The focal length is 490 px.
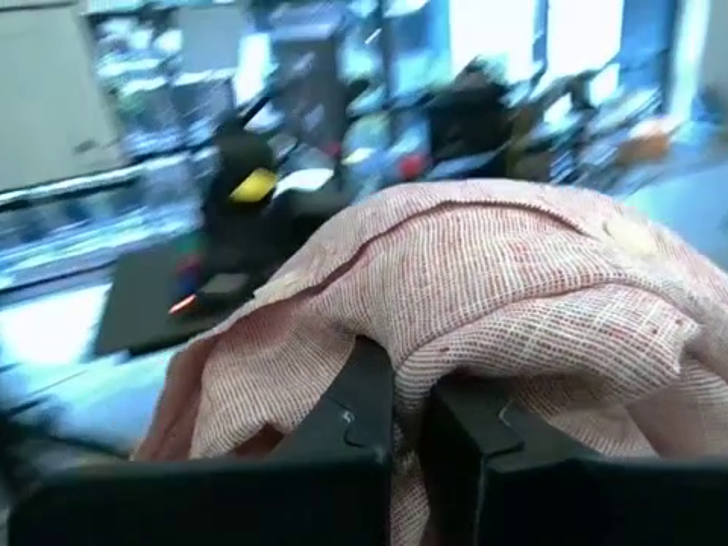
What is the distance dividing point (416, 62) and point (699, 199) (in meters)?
2.38

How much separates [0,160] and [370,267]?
3649 mm

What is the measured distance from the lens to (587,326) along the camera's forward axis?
85 millimetres

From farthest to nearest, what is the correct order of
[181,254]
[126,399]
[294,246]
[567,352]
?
[126,399] > [181,254] > [294,246] > [567,352]

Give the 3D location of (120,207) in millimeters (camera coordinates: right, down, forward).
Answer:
(-1648, -446, 3340)

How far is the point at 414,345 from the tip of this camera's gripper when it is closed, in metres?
0.02

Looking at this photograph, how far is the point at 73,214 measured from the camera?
326.7 centimetres

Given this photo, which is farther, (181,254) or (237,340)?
(181,254)

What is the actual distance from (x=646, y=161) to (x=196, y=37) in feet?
12.47

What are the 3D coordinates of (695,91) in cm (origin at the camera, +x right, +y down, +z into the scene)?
(277.6, -151.7, 406.6)

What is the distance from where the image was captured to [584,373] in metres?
0.09

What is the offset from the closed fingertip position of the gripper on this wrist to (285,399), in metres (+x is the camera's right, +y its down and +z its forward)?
(-0.029, 0.009, 0.000)

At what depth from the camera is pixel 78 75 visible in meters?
2.98

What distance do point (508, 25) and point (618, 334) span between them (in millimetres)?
3976

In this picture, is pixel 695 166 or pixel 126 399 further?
pixel 695 166

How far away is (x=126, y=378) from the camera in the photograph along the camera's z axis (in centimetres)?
261.5

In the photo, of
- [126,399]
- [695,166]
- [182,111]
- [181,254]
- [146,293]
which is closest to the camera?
[146,293]

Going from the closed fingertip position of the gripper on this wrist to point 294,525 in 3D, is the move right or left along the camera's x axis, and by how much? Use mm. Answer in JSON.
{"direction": "left", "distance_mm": 17}

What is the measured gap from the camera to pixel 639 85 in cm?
404.6

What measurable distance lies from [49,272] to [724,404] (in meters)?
3.90

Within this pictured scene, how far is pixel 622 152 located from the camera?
166.92 inches

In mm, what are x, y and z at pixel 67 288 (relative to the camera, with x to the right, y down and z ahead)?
(-2039, 111, 3386)

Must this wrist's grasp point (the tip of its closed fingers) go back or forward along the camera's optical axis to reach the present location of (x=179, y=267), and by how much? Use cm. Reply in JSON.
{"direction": "forward", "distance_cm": 137.5}

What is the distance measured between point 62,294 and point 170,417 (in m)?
3.94

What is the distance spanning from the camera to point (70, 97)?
2998mm

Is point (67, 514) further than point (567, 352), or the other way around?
point (567, 352)

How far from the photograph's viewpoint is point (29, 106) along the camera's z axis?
9.605 ft
